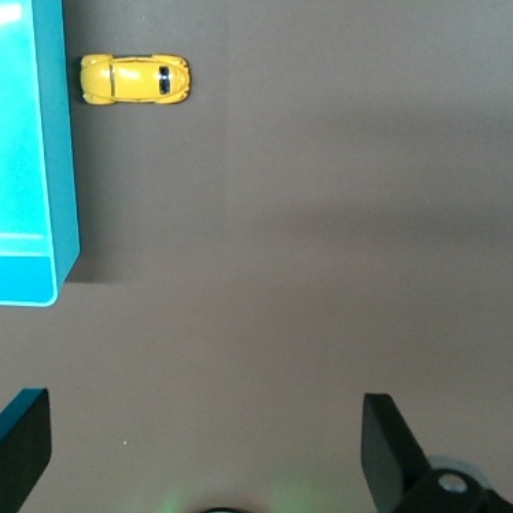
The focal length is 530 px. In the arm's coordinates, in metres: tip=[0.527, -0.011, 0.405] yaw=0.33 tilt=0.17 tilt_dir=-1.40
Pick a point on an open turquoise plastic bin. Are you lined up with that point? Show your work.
Open turquoise plastic bin: at (59, 135)
Spot straight below the gripper: (240, 181)
Offset right in the image: about -0.170 m
Offset up in the image: about 0.057 m
Image right, in the arm's axes = (cos(yaw), sin(yaw)) = (cos(0.33), sin(0.33)) = (0.946, 0.324)
Image up, in the arm's axes = (-sin(yaw), cos(yaw)) = (-0.324, 0.946)
Move = offset right * image right + offset up * image up = -0.170 * (0.946, 0.324) + 0.057 * (-0.324, 0.946) = (-0.179, -0.001) m
Target = tip + move = (0.527, -0.011) + (-0.179, -0.001) = (0.348, -0.012) m
Distance to move = sqrt((-0.179)^2 + (-0.001)^2) = 0.179 m
Lined up (within 0.02 m)? 0.179 >= 0.02, so no
